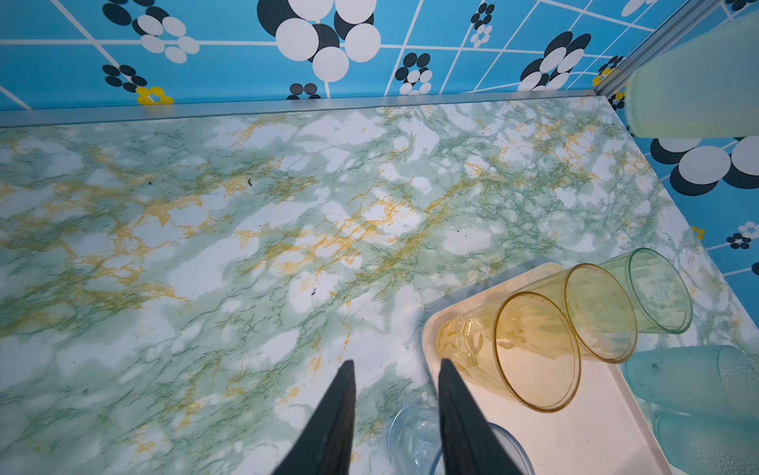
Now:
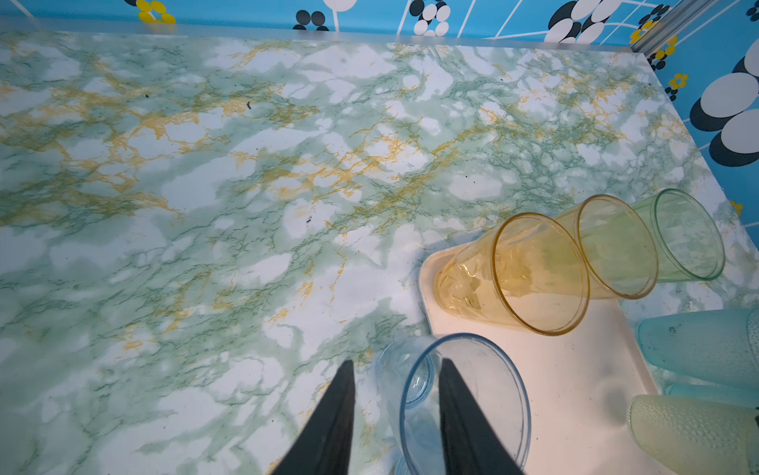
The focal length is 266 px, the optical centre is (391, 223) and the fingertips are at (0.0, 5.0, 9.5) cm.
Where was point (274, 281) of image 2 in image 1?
[283, 360]
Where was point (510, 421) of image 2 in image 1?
out of view
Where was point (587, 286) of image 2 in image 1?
[578, 355]
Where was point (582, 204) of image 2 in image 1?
[568, 272]
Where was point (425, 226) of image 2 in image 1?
[423, 285]
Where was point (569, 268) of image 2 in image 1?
[560, 338]
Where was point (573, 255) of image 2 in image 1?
[563, 326]
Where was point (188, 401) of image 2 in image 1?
out of view
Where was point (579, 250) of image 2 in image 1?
[568, 322]
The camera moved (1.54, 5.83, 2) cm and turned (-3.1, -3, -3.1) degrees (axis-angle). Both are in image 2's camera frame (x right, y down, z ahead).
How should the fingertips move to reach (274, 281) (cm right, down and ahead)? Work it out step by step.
In image 1: (283, 360)
Lens distortion: small, but non-square pixels can throw off triangulation
Depth by eye ≈ 27.7 cm
Right of the camera ≈ -12.3 cm
Down from the camera ≈ 5.7 cm
Offset = (right, down, depth) - fingertips = (-12.3, 5.7, 27.7) - (0.0, 5.0, 9.5) = (-12.3, 0.7, 18.2) cm
Between the fingers? no
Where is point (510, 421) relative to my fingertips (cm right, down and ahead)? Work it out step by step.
In image 1: out of view, so can't triangulate
Depth by eye ≈ 17.9 cm
Right of the camera ≈ 8.0 cm
Down from the camera ≈ 12.5 cm
Offset = (right, down, depth) - fingertips = (8.0, 12.5, 17.9) - (0.0, 5.0, 9.5) = (8.0, 7.5, 8.4) cm
Between the fingers? no
